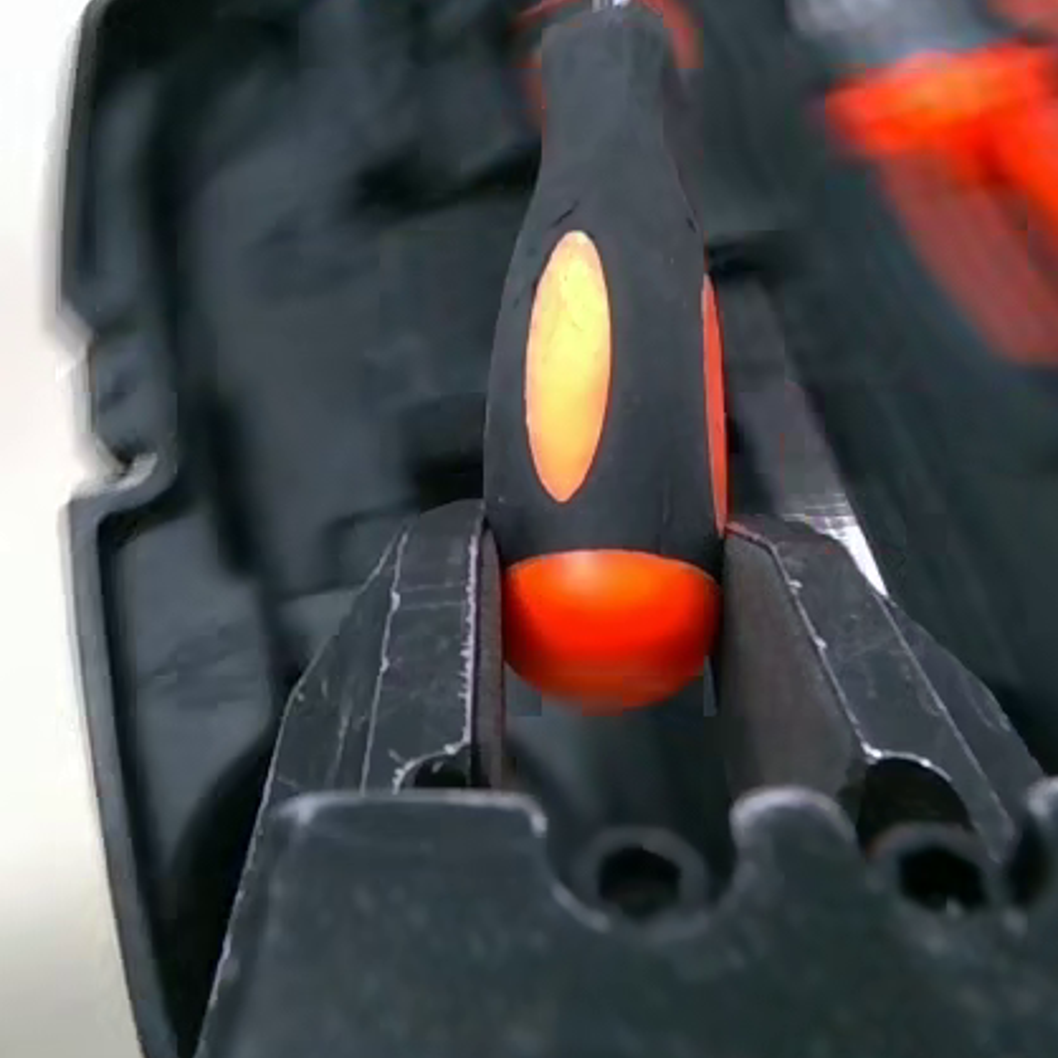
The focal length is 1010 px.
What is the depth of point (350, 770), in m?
0.06
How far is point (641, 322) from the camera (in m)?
0.10
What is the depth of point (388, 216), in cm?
20.4
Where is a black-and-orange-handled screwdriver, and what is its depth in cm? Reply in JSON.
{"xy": [606, 439], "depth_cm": 9.7}
